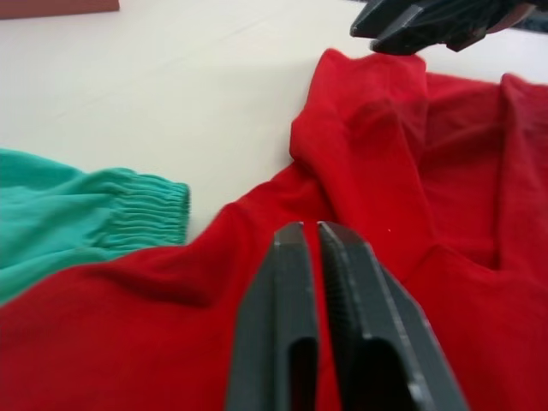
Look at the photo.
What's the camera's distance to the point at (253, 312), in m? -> Roughly 0.064 metres
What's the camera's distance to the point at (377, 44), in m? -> Roughly 0.219 metres
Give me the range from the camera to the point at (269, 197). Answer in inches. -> Roughly 7.3 inches
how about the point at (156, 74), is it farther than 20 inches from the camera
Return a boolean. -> False
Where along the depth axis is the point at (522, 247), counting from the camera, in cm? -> Roughly 16.6 centimetres
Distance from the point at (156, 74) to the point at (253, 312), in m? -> Roughly 0.328 metres
